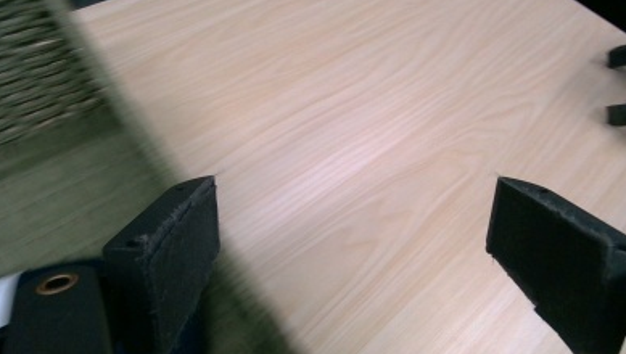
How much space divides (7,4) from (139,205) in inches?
5.94

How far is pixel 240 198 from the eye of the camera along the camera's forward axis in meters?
0.278

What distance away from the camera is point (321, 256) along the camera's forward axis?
26.4cm

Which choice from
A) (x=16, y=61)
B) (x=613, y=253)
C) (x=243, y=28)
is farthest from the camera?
(x=243, y=28)

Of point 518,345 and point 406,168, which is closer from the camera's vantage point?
point 518,345

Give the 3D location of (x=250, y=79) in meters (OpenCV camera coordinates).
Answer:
(-0.059, -0.093, 0.333)

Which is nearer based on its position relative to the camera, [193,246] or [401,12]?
[193,246]

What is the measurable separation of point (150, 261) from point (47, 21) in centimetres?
26.6

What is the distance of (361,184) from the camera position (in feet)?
0.965

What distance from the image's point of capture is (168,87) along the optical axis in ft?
1.046

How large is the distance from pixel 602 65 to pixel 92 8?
0.562 meters

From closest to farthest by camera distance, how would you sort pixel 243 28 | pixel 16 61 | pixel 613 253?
pixel 613 253 → pixel 16 61 → pixel 243 28

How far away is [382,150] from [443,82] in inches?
4.43

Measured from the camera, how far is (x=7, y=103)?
26.1cm

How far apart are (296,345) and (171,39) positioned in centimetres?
30.1

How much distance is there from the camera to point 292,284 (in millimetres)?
253

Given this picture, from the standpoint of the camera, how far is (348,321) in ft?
0.805

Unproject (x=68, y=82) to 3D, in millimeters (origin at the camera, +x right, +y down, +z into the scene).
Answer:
(-192, -74, 277)

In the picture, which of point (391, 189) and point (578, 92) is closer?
point (391, 189)

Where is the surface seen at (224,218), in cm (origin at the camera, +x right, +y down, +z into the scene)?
(-6.7, 3.1, 27.0)

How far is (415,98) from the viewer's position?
34.2 centimetres

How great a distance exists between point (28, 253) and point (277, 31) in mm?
286

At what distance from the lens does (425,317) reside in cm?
25.1
